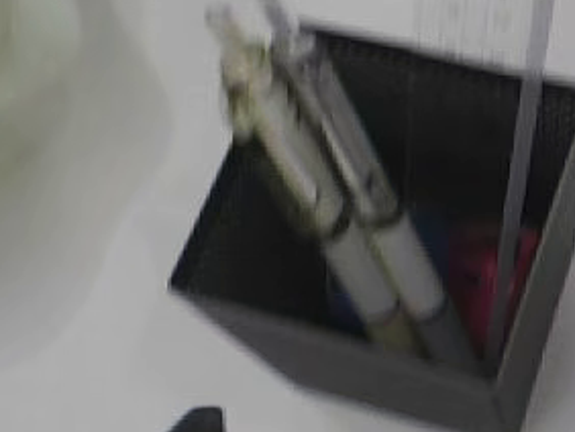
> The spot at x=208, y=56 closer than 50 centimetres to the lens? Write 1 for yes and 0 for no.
1
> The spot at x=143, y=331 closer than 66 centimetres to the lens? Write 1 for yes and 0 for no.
1
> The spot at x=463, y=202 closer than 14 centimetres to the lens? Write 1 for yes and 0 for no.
0
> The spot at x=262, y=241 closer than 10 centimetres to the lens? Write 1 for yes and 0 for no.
0
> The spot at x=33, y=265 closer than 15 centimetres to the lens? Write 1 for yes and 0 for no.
0
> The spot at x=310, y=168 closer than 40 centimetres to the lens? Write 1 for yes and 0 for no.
1
